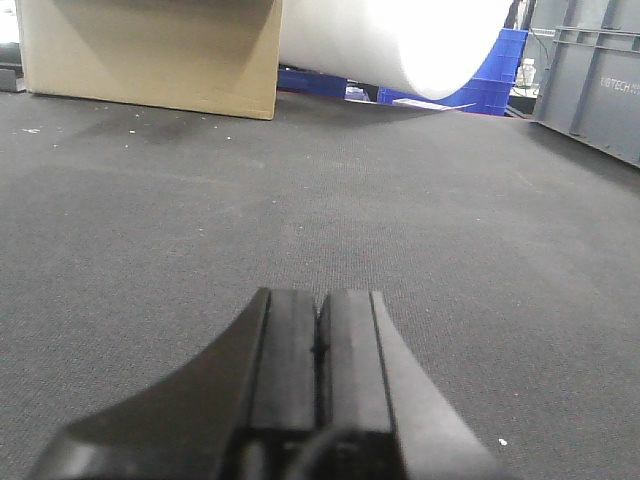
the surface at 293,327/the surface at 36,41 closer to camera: surface at 293,327
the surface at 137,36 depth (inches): 35.7
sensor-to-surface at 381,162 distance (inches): 30.5
